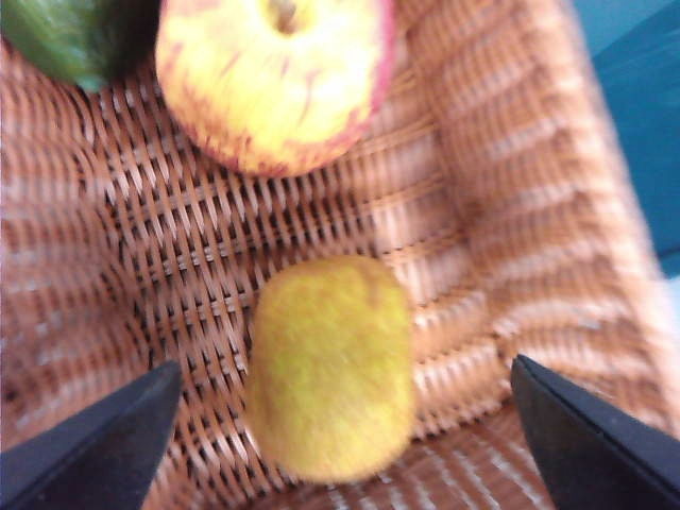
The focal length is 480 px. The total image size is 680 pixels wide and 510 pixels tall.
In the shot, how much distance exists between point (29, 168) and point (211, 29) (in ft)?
0.27

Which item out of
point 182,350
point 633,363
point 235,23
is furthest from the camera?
point 182,350

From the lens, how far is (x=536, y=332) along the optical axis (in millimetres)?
178

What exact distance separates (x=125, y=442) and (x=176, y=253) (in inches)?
3.88

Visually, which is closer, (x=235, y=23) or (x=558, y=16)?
(x=235, y=23)

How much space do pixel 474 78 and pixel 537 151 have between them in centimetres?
3.7

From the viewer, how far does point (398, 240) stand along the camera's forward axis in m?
0.19

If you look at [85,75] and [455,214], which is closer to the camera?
[85,75]

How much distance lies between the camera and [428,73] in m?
0.19

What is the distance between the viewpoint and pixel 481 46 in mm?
167

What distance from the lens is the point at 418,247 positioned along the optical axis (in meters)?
0.20

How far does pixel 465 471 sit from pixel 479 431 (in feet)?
0.06

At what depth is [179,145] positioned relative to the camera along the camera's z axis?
186 mm

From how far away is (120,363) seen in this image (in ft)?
0.56

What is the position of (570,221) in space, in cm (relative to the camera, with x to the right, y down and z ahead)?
(7.1, -1.1, 15.5)

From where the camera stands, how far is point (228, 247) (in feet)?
0.61

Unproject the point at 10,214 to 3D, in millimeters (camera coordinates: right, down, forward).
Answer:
(-101, -12, 145)

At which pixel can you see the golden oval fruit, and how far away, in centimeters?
(330, 367), 13.7 centimeters
